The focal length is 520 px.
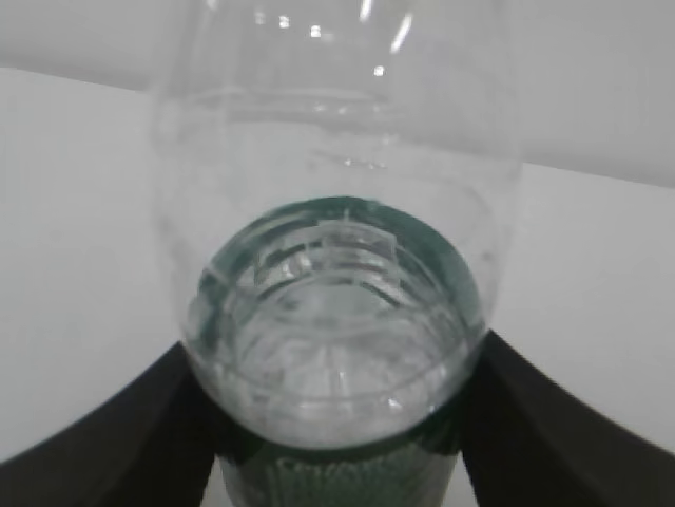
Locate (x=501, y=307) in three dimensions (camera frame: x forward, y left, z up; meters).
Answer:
(0.217, -0.068, -0.031)

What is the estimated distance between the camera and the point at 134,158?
0.276 meters

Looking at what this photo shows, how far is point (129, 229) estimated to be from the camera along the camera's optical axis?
9.03 inches

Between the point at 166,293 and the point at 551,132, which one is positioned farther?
the point at 551,132

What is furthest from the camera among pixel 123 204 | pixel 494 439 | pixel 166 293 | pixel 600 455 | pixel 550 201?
pixel 550 201

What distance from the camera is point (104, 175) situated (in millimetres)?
260

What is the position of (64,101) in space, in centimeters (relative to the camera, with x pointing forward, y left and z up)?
(31.4, 16.6, 8.0)

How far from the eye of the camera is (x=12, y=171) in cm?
25.3

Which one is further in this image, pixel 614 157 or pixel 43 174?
pixel 614 157

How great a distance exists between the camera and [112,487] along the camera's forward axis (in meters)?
0.063

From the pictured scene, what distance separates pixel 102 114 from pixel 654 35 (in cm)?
31.3

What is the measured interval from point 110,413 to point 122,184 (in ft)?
0.648

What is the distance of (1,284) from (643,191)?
0.329m

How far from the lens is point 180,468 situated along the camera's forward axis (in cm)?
9.1

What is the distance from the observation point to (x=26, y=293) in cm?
19.4

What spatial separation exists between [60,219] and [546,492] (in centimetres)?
22.2

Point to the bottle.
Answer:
[338, 264]

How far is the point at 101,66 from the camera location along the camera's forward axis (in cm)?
34.6
